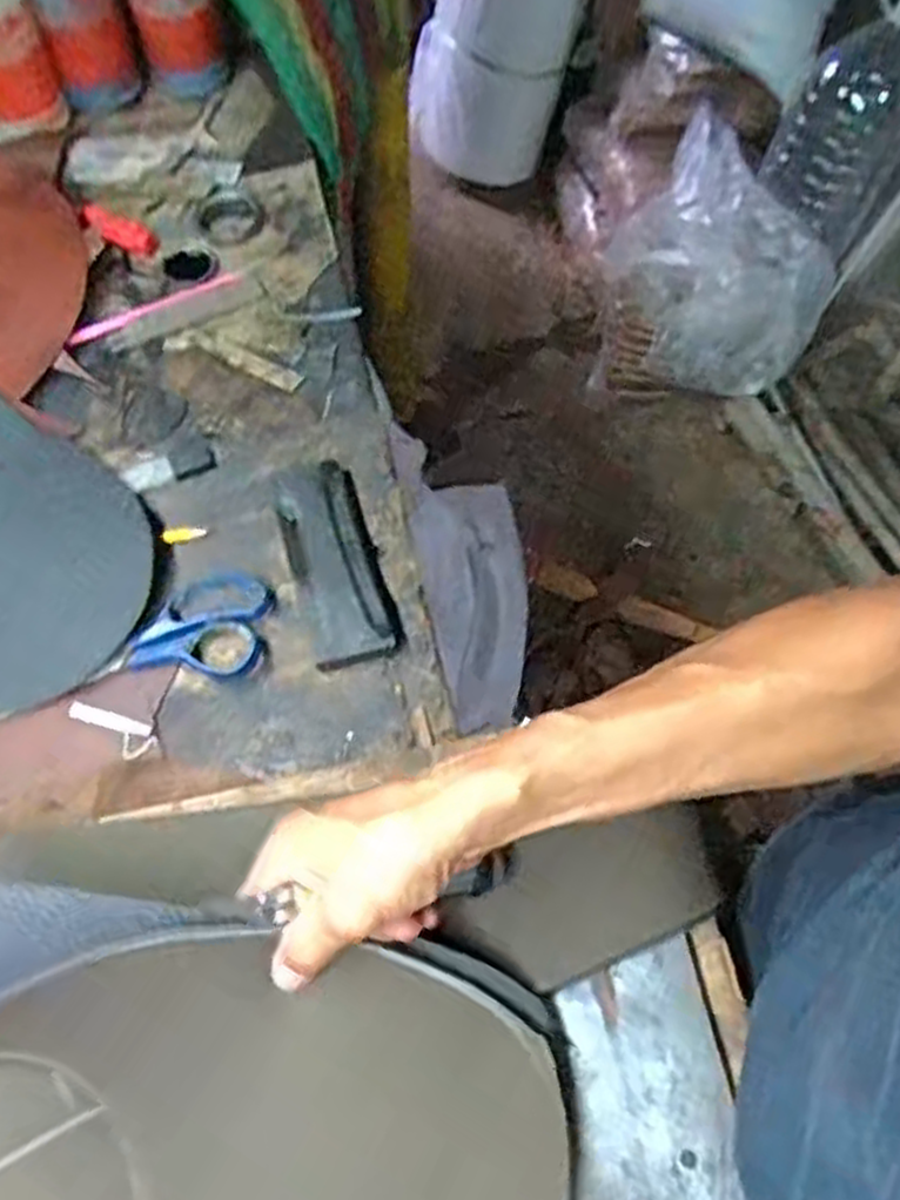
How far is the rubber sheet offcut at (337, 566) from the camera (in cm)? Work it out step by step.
Endpoints: (308, 465), (361, 662)
Actual size ≈ 13.4 cm
Size in the image = √((361 − 308)² + (662 − 465)²) = 204 px
Focal length ≈ 900 px
Distance from the camera = focal length × actual size ÷ size in the image = 900 × 13.4 ÷ 204 = 59.1 cm
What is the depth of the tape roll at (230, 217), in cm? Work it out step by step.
Endpoints: (197, 217), (264, 217)
Actual size ≈ 5.7 cm
Size in the image = 264 − 197 = 67 px
Distance from the camera = focal length × actual size ÷ size in the image = 900 × 5.7 ÷ 67 = 76.6 cm
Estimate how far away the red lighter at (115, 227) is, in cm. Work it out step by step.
Endpoints: (81, 215), (158, 246)
Actual size ≈ 6.9 cm
Size in the image = √((158 − 81)² + (246 − 215)²) = 83 px
Distance from the camera = focal length × actual size ÷ size in the image = 900 × 6.9 ÷ 83 = 74.8 cm
